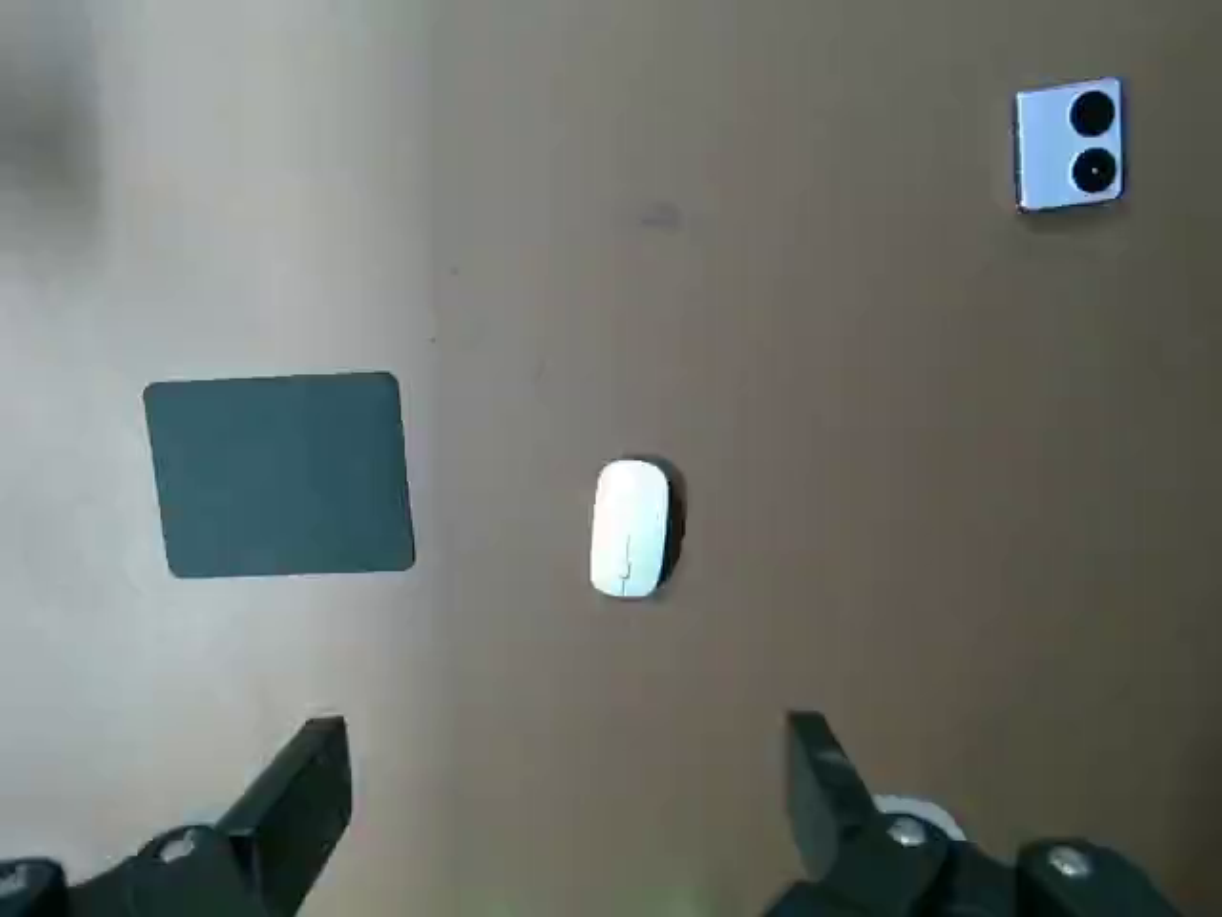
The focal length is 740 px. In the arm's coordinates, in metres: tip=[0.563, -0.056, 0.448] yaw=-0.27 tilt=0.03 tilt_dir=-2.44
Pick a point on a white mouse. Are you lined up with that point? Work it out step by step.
White mouse: at (634, 488)
Where the gripper would land: (613, 453)
Gap right in the picture ≈ 0.016 m
Gap up in the picture ≈ -0.025 m
Picture right, in the arm's axes = (cos(yaw), sin(yaw)) = (cos(-0.27), sin(-0.27)) = (0.964, -0.267)
Picture up, in the arm's axes = (-sin(yaw), cos(yaw)) = (0.267, 0.964)
Move = gap right × picture right + gap up × picture up = 0.016 × (0.964, -0.267) + (-0.025) × (0.267, 0.964) = (0.009, -0.028) m
Target = tip + move = (0.563, -0.056) + (0.009, -0.028) = (0.572, -0.084) m
Distance to move = √(0.009² + (-0.028)²) = 0.029 m
Lined up (within 0.02 m)? 0.029 ≥ 0.02, so no
